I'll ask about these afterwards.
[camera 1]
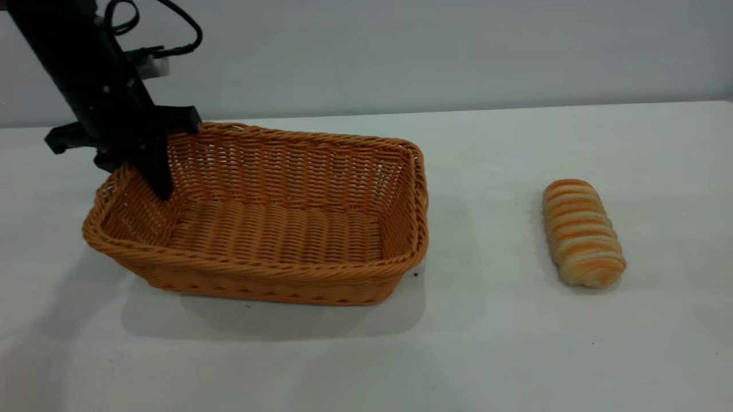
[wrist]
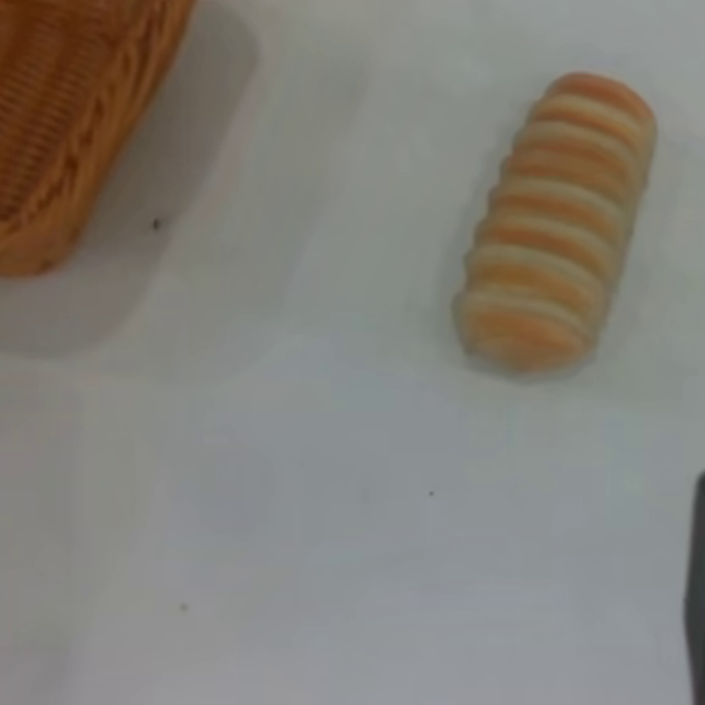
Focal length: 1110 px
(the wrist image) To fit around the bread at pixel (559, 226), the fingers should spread 0.06 metres.
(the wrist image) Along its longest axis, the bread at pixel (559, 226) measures 0.14 metres.
